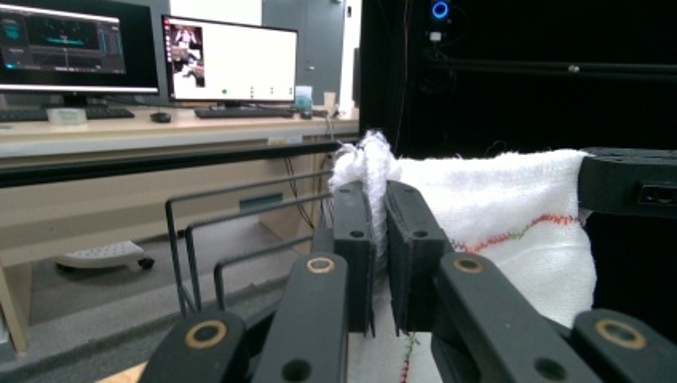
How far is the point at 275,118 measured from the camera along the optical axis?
63.23 inches

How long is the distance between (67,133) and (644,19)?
1655mm

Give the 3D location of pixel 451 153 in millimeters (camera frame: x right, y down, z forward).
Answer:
(470, -159, 1455)

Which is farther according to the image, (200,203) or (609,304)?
(200,203)

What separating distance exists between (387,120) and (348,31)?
4744mm

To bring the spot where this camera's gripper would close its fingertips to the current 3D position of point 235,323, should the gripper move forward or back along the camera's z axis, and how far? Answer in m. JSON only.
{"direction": "back", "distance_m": 0.058}

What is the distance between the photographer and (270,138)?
1.47m

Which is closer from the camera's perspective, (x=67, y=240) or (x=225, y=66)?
(x=67, y=240)

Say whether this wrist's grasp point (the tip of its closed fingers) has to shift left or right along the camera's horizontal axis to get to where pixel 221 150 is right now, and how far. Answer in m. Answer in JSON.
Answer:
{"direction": "left", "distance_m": 0.371}

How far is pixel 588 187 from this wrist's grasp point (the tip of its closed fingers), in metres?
0.11

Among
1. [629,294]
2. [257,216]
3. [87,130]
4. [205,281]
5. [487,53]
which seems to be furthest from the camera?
[257,216]

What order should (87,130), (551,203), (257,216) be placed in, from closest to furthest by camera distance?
(551,203), (87,130), (257,216)

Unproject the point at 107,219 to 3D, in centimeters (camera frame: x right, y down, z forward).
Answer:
(-82.8, 9.9, 123.1)

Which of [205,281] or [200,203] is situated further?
[205,281]

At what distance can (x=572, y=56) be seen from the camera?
1.02m

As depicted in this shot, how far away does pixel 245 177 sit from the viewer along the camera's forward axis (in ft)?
4.93

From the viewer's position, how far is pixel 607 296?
1051mm

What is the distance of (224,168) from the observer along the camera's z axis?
1.43 metres

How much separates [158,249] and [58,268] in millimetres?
428

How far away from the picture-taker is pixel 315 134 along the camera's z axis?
1.61 metres

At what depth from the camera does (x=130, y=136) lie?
114.8 centimetres

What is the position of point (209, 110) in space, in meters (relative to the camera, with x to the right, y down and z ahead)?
(-0.578, -0.362, 1.547)

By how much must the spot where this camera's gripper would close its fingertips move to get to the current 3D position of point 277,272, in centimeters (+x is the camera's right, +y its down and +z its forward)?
(-31.6, 38.9, 159.6)

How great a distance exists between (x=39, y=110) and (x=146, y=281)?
0.81 meters

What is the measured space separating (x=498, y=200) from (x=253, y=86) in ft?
5.65

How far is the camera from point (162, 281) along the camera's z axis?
5.212ft

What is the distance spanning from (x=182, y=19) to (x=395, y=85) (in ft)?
3.11
